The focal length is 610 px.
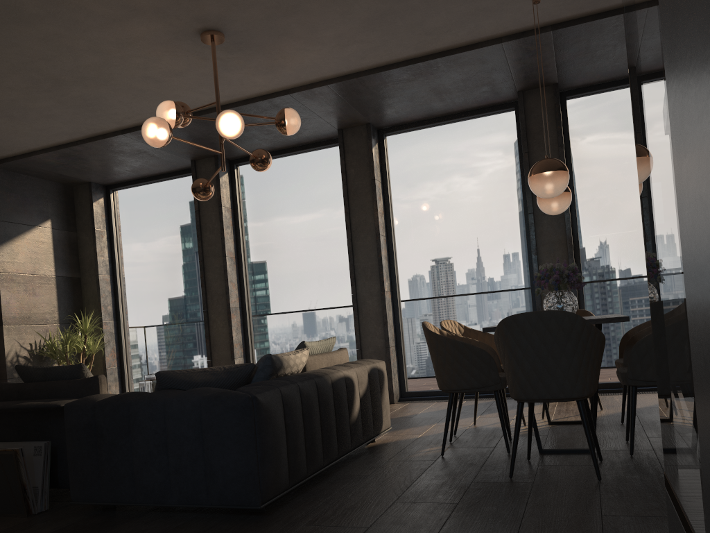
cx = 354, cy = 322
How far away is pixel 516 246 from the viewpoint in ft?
20.7

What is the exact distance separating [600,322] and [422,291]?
3479 mm

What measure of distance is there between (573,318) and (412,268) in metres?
3.87

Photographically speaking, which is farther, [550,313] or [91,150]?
[91,150]

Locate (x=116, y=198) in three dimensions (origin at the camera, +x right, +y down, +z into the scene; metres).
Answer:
(-3.16, -1.64, 8.11)

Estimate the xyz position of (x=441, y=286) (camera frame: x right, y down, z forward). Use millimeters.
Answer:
(931, -385, 6604)

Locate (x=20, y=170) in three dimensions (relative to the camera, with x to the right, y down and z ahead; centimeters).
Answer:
(-391, -178, 715)

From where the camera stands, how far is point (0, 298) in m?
6.90

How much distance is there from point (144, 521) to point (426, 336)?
191 centimetres

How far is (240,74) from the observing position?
17.0 ft

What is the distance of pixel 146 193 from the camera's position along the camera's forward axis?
794 cm

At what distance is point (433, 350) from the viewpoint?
3.80m

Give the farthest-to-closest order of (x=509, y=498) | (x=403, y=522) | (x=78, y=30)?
(x=78, y=30), (x=509, y=498), (x=403, y=522)

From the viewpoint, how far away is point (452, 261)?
6.55m

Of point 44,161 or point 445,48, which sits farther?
point 44,161

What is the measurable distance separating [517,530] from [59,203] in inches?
290

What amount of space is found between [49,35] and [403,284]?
13.0 ft

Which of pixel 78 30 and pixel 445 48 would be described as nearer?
pixel 78 30

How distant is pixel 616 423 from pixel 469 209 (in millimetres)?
2950

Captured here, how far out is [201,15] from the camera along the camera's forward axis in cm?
420

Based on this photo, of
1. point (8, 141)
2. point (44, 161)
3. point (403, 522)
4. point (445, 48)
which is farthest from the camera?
point (44, 161)

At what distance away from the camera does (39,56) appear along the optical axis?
15.0ft

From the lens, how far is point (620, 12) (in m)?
4.60
